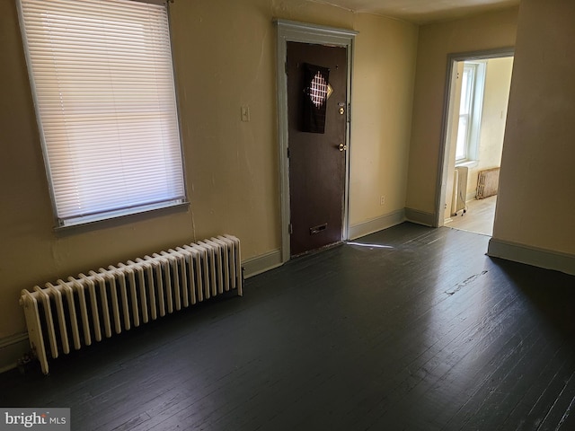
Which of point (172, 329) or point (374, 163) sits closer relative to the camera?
point (172, 329)

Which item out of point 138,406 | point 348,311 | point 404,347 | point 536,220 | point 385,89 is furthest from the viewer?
point 385,89

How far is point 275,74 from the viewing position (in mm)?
3293

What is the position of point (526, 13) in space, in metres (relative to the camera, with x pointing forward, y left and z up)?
(3.25, -2.02, 1.71)

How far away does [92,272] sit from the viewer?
2447mm

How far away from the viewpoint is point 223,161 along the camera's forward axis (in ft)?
10.2

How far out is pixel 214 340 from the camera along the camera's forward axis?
8.36 feet

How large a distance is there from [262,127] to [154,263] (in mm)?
1460

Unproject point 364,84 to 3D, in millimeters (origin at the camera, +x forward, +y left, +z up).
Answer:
(4113, -820, 1396)

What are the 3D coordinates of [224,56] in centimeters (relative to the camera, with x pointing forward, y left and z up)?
(294, 48, 122)

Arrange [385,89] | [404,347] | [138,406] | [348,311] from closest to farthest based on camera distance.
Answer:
1. [138,406]
2. [404,347]
3. [348,311]
4. [385,89]

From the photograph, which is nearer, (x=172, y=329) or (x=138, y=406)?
(x=138, y=406)

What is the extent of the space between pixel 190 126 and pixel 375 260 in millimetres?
2169

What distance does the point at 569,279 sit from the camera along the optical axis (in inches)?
131

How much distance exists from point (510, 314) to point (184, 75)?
2907mm

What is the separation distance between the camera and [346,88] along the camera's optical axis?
3926mm

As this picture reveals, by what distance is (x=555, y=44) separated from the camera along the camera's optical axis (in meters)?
3.16

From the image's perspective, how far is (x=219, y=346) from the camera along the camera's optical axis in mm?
2490

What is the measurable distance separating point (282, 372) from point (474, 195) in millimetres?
5205

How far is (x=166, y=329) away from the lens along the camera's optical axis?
2.70 metres

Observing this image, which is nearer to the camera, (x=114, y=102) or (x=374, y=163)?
(x=114, y=102)

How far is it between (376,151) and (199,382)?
325 cm

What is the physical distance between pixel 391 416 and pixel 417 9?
3.64 meters
